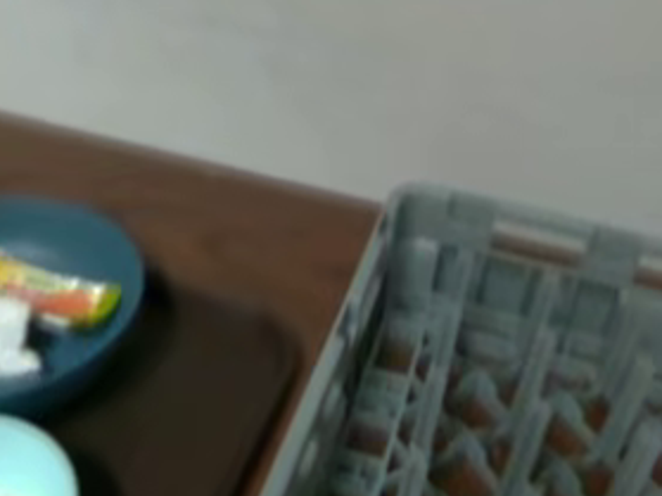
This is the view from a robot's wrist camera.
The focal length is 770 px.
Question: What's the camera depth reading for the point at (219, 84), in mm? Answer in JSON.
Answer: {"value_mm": 658}

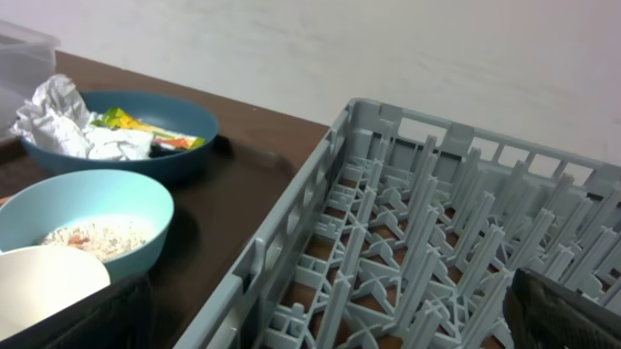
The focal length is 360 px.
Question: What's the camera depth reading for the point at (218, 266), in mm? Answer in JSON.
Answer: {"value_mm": 316}

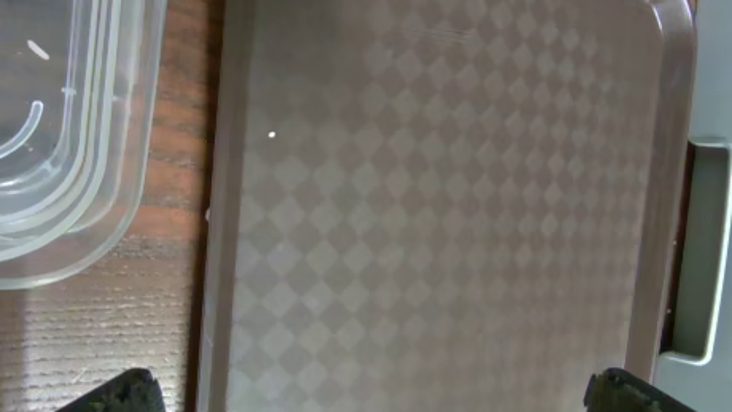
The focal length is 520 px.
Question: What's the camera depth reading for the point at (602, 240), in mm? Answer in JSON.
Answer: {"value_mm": 321}

